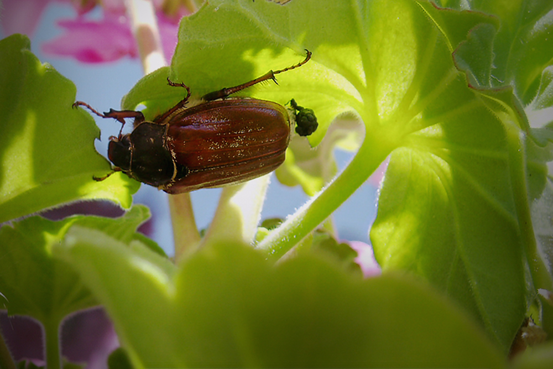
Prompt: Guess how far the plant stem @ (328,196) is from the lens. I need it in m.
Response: Roughly 0.061 metres.

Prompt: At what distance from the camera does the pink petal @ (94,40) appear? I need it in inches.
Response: Roughly 4.1 inches.

